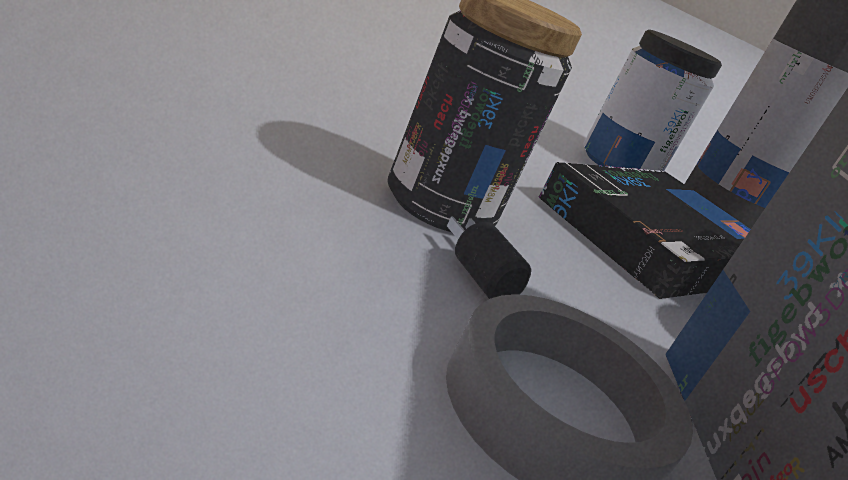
1. depth of the jar at pixel (651, 104)
In centimetres, please. Reply in plain English.
I'd estimate 58.8 cm.
2. Depth comparison between the charger at pixel (490, 258) and the box at pixel (647, 224): which is farther? Reply in plain English.
That would be the box.
3. Point (685, 113) further away than point (621, 230)?
Yep
4. How much more distant than point (327, 326) is point (632, 31) (centimetres)? Reply in plain English.
Depth difference is 153.8 cm.
5. What's nearer the camera in this picture, point (522, 385) or point (397, 79)? Reply in plain English.
Point (522, 385) is in front.
6. Give the 3D distance separating the charger at pixel (490, 258) and the box at pixel (647, 224). In centimetres, please. Reply in plain English.
The distance is about 15.3 cm.
7. Work out how far point (421, 94) is from the camera's viewpoint. In centimetres, please. Reply in plain English.
That's 38.7 cm.
8. The jar at pixel (651, 104) to point (421, 94), how far (centimetres)? Reply in plain English.
~28.3 cm
